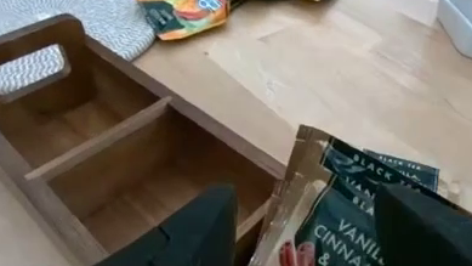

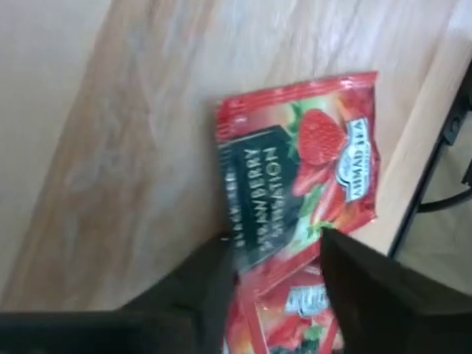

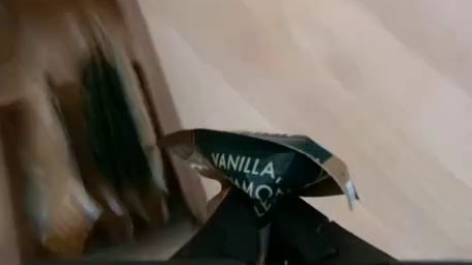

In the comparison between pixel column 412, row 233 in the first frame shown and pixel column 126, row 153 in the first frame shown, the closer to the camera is pixel column 412, row 233 in the first frame shown.
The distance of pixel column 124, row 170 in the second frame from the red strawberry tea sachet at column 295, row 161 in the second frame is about 0.049 meters.
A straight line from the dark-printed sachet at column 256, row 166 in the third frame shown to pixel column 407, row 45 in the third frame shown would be 0.160 meters long.
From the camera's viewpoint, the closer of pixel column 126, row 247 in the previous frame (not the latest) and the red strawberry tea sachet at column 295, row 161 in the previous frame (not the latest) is pixel column 126, row 247 in the previous frame (not the latest).
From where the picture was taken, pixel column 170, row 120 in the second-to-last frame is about 0.067 meters away.
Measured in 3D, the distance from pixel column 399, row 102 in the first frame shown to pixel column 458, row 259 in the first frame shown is 0.218 meters.
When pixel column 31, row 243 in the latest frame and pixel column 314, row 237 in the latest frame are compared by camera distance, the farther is pixel column 31, row 243 in the latest frame.
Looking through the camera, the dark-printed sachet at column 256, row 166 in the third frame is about 0.091 meters away.
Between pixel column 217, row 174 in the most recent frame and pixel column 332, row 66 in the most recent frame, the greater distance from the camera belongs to pixel column 332, row 66 in the most recent frame.
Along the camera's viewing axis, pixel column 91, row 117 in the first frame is 0.252 meters out.
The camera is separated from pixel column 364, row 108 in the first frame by 0.261 meters.
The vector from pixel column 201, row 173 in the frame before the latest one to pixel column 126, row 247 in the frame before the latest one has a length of 0.024 meters.
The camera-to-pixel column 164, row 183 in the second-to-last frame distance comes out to 0.071 meters.
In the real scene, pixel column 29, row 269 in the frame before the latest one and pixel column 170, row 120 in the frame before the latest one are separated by 0.039 meters, point to point.
